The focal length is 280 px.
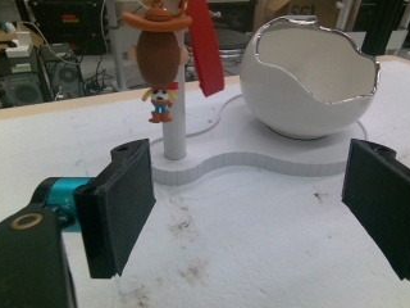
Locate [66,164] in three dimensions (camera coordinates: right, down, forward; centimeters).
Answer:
(-12.5, 1.0, 25.8)

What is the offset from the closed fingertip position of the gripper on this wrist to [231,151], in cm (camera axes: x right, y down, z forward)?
(0.7, -0.8, 14.9)

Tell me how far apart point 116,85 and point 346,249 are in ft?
6.095

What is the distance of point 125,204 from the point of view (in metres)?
0.081

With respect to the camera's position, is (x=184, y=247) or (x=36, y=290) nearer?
(x=36, y=290)

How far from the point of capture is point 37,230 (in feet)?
0.207

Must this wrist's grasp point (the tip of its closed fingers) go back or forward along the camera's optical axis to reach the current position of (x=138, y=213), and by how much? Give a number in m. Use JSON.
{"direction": "back", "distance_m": 0.021}

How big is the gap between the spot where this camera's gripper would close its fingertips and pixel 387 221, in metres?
0.051

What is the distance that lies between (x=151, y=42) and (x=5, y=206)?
0.538 ft

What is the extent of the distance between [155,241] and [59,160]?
136 mm

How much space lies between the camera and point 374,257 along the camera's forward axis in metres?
0.185

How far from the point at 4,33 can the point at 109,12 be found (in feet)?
2.572

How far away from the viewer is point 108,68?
2.133m

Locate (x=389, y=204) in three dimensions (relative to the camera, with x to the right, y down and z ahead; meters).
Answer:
(0.054, 0.015, 0.077)

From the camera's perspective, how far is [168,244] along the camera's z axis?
19.0 cm

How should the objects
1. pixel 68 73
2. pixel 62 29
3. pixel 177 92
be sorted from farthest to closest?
pixel 62 29, pixel 68 73, pixel 177 92

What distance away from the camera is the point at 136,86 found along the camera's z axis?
197.6cm

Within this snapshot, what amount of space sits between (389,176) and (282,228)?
13.5 centimetres

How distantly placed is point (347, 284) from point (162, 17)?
19.8 centimetres

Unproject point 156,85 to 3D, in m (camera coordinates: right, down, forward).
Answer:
(-0.030, -0.043, 0.177)

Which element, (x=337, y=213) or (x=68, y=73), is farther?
(x=68, y=73)

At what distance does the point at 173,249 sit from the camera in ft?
0.612

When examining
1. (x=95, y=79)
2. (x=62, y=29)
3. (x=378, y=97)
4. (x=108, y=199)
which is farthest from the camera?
(x=62, y=29)

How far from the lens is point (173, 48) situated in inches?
6.66

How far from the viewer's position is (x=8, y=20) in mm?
2122

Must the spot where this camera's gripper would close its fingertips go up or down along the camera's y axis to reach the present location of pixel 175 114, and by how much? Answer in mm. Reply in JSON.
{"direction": "up", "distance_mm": 38}

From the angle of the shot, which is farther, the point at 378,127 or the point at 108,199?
the point at 378,127
